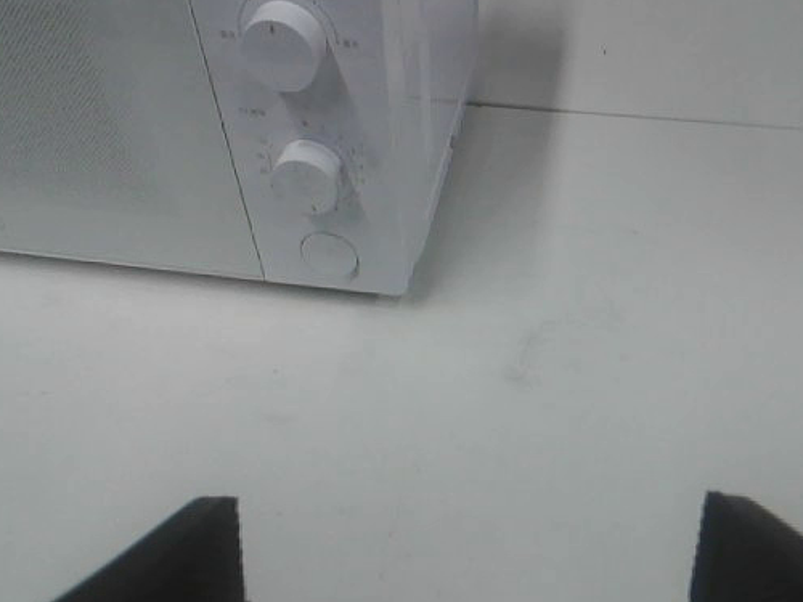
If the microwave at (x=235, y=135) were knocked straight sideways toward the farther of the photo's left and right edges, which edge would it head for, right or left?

right

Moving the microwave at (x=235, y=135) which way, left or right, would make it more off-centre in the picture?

left

